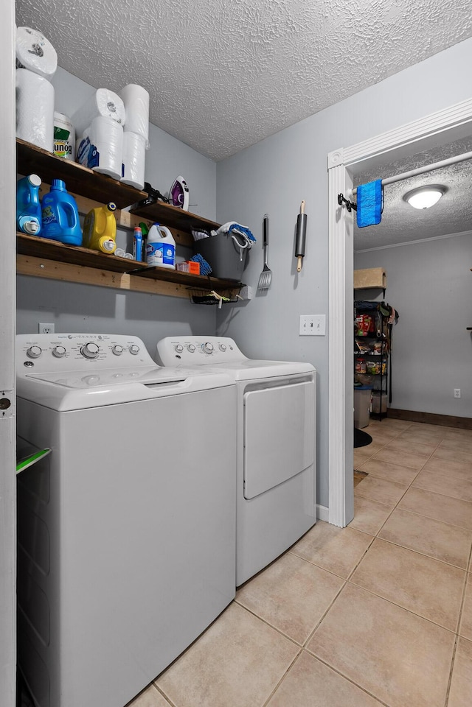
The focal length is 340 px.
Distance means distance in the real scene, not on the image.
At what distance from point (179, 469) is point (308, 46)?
75.9 inches

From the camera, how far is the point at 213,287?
7.61ft

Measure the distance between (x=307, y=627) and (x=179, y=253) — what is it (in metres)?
2.09

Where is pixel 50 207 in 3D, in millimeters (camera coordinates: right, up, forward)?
(-774, 611, 1425)

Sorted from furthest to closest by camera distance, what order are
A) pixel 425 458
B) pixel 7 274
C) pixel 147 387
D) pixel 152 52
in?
pixel 425 458, pixel 152 52, pixel 147 387, pixel 7 274

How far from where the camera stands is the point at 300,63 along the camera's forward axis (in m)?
1.68

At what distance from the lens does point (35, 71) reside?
130 centimetres

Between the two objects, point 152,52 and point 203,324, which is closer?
point 152,52

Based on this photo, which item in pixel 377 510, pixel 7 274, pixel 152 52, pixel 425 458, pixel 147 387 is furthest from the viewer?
pixel 425 458

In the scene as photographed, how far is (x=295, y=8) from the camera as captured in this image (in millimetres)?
1396

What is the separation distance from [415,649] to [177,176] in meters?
2.65

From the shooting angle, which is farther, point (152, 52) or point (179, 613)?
point (152, 52)

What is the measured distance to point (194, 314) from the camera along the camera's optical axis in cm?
243

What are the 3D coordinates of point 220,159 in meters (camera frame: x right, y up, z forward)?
(-0.11, 1.44, 2.52)

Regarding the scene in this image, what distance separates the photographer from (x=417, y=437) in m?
3.80

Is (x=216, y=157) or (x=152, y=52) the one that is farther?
(x=216, y=157)

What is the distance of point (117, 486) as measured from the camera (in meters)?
0.94

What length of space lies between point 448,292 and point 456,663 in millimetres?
4169

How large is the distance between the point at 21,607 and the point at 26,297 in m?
1.21

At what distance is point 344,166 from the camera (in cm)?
190

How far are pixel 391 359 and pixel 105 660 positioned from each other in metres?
4.71

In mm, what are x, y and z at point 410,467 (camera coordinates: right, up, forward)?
(1470, -960, 2877)

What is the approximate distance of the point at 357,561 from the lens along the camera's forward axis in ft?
5.40
